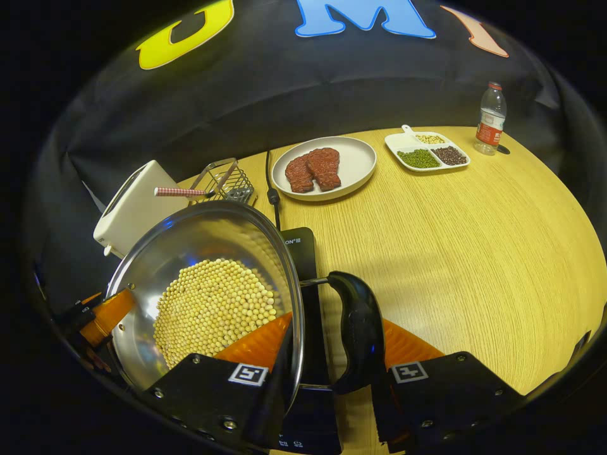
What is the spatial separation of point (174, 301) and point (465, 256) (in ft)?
1.270

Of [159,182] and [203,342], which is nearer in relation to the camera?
[203,342]

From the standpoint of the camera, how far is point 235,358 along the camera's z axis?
7.6 centimetres

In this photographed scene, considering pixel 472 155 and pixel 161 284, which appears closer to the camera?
pixel 161 284

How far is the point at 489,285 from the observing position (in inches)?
6.60

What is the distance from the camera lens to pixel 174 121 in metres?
0.388

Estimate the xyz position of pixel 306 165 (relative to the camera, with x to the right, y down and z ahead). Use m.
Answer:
(0.004, -0.138, 0.379)

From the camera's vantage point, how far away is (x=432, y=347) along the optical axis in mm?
69

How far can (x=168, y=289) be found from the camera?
0.705ft

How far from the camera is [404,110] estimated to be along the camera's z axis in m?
0.403

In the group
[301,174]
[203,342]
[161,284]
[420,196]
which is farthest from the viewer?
[301,174]

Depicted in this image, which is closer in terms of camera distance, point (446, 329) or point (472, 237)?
point (446, 329)

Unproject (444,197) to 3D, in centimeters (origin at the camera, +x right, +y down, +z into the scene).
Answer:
(23.3, -5.9, 27.6)

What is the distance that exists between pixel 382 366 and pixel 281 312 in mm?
110

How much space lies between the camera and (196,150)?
482mm

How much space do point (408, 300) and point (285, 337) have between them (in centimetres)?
17.4

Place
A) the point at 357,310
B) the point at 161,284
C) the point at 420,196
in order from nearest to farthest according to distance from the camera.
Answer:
1. the point at 357,310
2. the point at 161,284
3. the point at 420,196

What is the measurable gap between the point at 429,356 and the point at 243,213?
0.569 feet

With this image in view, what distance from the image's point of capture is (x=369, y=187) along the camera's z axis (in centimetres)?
33.8

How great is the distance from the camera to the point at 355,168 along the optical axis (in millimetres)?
369

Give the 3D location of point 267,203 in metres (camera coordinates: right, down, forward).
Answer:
(-0.068, -0.050, 0.376)

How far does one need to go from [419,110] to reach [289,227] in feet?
1.604

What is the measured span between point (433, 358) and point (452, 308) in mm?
175
